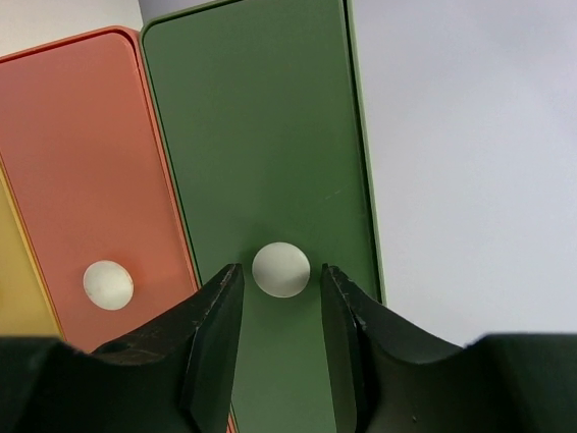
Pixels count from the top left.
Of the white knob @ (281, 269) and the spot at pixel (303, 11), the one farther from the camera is the white knob @ (281, 269).
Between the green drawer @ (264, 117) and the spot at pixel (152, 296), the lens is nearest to the green drawer @ (264, 117).
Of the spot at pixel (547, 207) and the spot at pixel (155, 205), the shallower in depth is the spot at pixel (155, 205).
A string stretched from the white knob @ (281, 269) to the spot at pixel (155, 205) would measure 5.5 centimetres.
